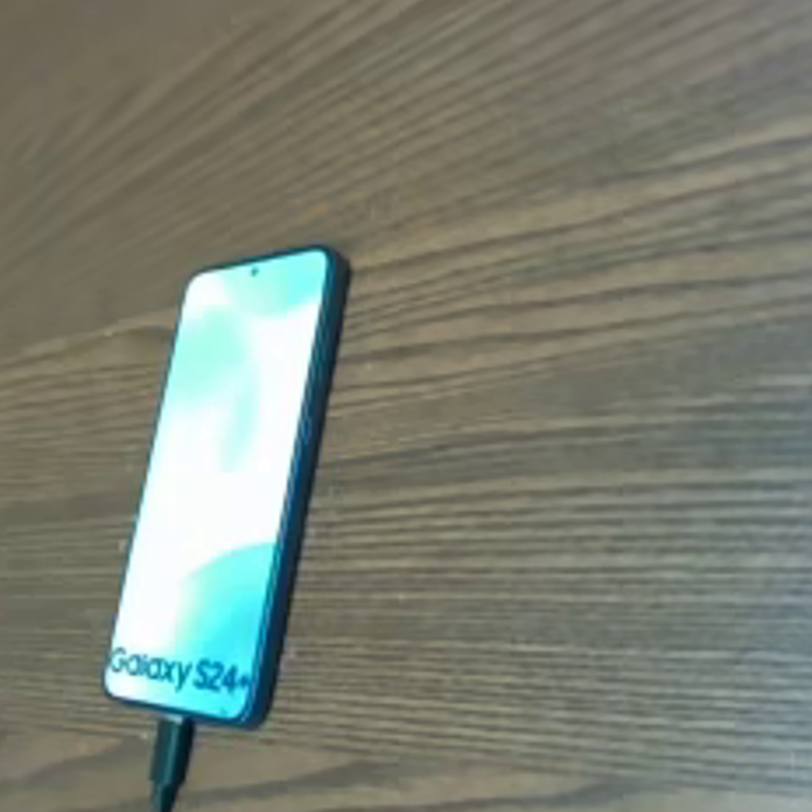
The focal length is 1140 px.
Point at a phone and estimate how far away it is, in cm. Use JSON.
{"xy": [190, 666], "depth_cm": 36.5}
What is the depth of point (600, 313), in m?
0.305
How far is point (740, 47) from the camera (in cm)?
29.8
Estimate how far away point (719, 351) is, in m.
0.278
